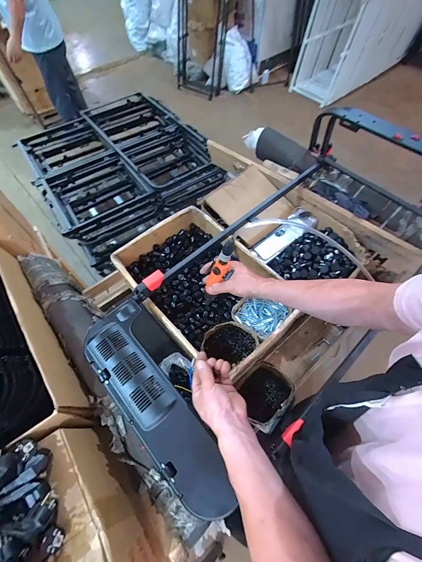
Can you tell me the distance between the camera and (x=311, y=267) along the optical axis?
864 millimetres

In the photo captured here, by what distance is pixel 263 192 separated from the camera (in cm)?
101.9

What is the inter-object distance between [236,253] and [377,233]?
18.66 inches

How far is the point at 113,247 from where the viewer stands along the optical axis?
1.567 meters

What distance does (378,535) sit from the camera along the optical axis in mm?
233

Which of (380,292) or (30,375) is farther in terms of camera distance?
(30,375)

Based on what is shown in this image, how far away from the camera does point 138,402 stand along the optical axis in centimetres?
53.7

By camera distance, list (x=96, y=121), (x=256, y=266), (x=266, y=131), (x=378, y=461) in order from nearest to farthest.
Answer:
(x=378, y=461) → (x=256, y=266) → (x=266, y=131) → (x=96, y=121)

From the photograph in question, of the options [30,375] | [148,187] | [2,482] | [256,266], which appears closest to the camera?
[2,482]

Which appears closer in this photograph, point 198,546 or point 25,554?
point 25,554

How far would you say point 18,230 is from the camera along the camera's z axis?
0.852 metres

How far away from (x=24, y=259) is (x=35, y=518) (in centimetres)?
65.1

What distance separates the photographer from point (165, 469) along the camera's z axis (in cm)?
48.4

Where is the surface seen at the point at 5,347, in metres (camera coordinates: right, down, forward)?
(-0.442, 0.144, 0.548)

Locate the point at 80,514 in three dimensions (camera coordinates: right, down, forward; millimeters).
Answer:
(-229, 409, 447)

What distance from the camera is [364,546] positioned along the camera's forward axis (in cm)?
25.0

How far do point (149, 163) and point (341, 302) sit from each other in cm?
219.9

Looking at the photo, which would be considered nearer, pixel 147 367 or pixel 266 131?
pixel 147 367

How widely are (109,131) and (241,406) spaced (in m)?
2.510

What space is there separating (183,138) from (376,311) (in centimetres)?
185.7

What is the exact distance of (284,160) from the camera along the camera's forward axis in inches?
42.07

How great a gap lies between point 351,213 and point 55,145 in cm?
206.6

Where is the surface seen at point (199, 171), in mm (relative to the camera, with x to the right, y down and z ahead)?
(-73, -677, 1571)
